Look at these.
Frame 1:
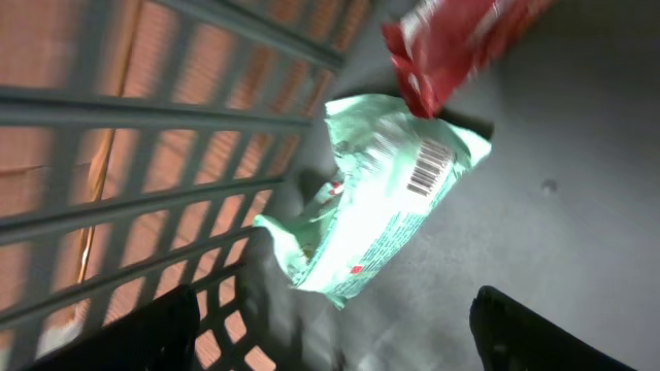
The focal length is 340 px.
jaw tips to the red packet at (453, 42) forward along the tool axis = 9 centimetres
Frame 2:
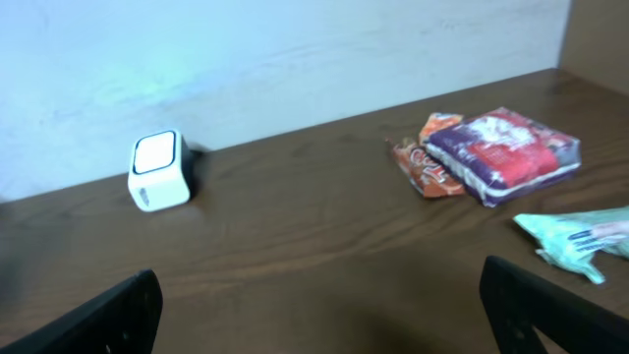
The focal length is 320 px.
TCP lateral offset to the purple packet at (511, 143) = Right by 24 centimetres
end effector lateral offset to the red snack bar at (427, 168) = Right by 15 centimetres
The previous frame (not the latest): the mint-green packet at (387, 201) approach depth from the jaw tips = 6 centimetres
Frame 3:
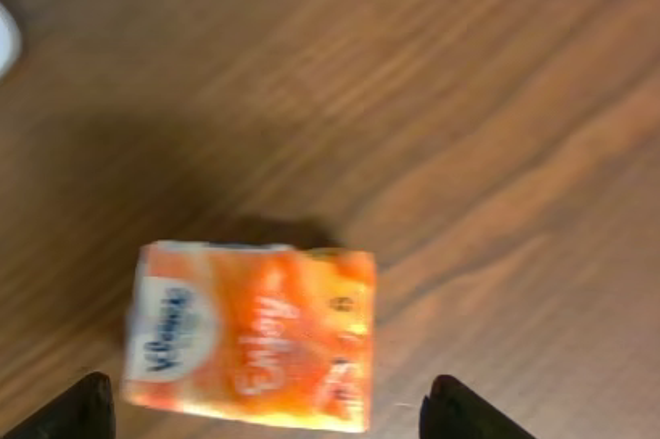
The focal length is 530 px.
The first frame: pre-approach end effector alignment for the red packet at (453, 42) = Right by 5 centimetres; up by 6 centimetres
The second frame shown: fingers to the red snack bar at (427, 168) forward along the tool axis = 32 centimetres
